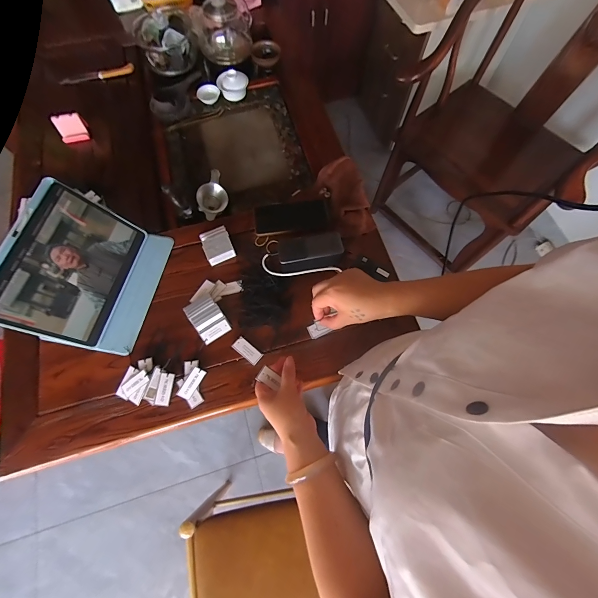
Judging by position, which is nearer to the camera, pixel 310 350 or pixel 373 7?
pixel 310 350

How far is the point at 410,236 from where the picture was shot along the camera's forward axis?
1443mm

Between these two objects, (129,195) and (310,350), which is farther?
(129,195)

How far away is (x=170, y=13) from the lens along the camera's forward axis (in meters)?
0.873

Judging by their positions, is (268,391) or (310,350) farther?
(310,350)

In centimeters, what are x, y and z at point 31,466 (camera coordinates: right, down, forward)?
(-48.2, 30.2, 53.9)

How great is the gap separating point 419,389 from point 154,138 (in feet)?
3.119

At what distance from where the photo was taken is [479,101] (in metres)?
1.175

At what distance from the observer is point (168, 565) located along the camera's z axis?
1129 millimetres

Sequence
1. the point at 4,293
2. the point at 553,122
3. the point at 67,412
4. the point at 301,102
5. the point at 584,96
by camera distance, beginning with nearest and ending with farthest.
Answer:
the point at 4,293
the point at 67,412
the point at 301,102
the point at 584,96
the point at 553,122

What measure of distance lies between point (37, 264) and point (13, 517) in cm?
147.2

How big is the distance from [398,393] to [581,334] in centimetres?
14.0

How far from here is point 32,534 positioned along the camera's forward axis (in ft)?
4.054

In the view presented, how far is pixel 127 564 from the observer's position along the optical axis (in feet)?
3.755

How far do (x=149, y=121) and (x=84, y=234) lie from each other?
475mm

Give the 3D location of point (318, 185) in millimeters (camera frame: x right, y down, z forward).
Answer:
(49, -280, 741)

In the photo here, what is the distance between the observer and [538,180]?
3.745 ft

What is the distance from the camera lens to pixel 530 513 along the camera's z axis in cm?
14.9

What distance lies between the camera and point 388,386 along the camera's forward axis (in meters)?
0.307

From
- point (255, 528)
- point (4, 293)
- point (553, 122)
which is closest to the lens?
point (4, 293)

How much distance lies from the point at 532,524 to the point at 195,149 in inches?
37.73

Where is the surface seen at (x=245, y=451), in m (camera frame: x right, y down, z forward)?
(-0.220, 0.629, 1.231)

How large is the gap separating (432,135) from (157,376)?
4.142 ft
